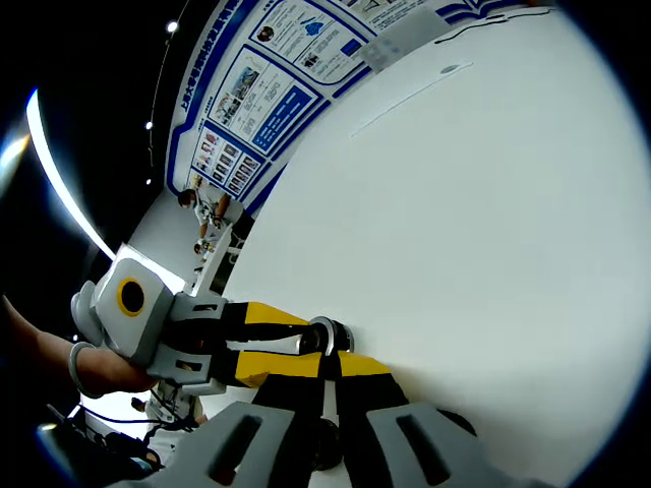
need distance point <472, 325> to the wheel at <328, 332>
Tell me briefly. Straight-line distance, point <472, 325> to the wheel at <328, 332>: 8.7 centimetres.
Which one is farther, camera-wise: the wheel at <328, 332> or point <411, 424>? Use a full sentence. Comparing how far the wheel at <328, 332> and point <411, 424> are from the camera, the farther is the wheel at <328, 332>.
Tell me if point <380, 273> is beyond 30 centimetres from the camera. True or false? False
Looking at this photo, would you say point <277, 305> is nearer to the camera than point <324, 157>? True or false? True
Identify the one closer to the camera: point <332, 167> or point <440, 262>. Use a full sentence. Of point <332, 167> and point <440, 262>, the camera is closer to point <440, 262>.
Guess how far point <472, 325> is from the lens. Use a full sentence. The distance from the camera to point <472, 325> is 8.2 centimetres.
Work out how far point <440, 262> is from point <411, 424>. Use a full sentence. The segment joining point <440, 262> and point <411, 424> has a length of 9.1 centimetres.
